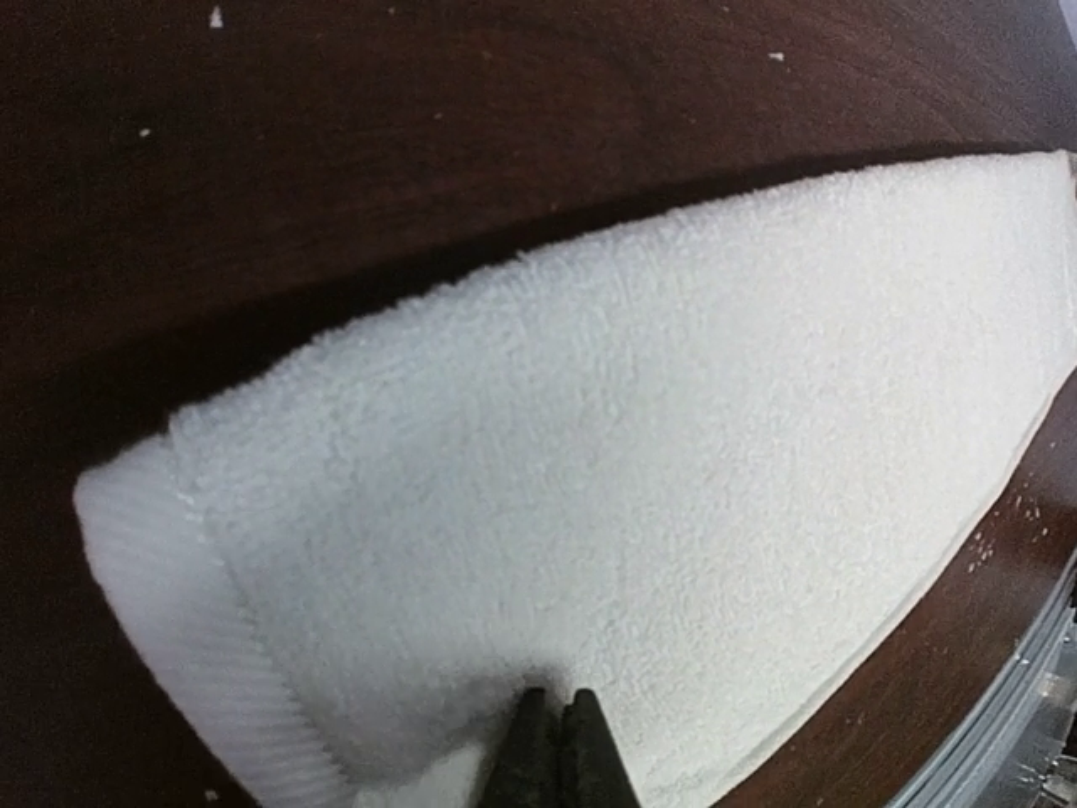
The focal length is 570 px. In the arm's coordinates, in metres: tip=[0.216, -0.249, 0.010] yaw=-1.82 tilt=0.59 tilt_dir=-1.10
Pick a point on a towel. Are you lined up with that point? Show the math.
Towel: pixel (660, 463)
Going straight down, the gripper lands at: (554, 710)
Error right in the picture ≈ 0.019 m
Error up in the picture ≈ 0.045 m
Picture right, in the arm's axes = (cos(yaw), sin(yaw)) = (cos(-1.82), sin(-1.82)) = (-0.247, -0.969)
Picture up, in the arm's axes = (-sin(yaw), cos(yaw)) = (0.969, -0.247)
Move = error right × picture right + error up × picture up = 0.019 × (-0.247, -0.969) + 0.045 × (0.969, -0.247) = (0.039, -0.030) m
Target = tip + move = (0.216, -0.249) + (0.039, -0.030) = (0.255, -0.279) m
Length of the move = √(0.039² + (-0.030)²) = 0.049 m
Lined up (within 0.02 m)? 0.049 ≥ 0.02, so no
